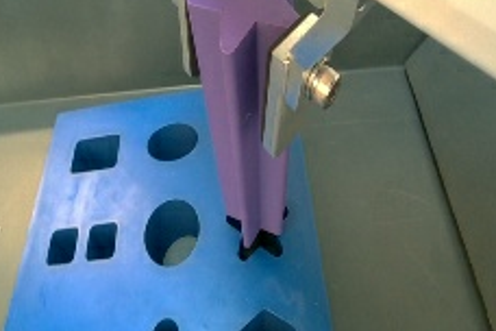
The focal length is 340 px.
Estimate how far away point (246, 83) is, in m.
0.134
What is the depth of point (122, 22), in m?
0.362
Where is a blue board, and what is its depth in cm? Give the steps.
Location: (133, 282)
Endpoints: (22, 263), (320, 263)
Span in pixels = 320 - 22 = 298 px
Actual span ≈ 22.6 cm
Depth = focal length × actual span / span in pixels = 340 × 22.6 / 298 = 25.8 cm
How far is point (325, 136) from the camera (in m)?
0.343
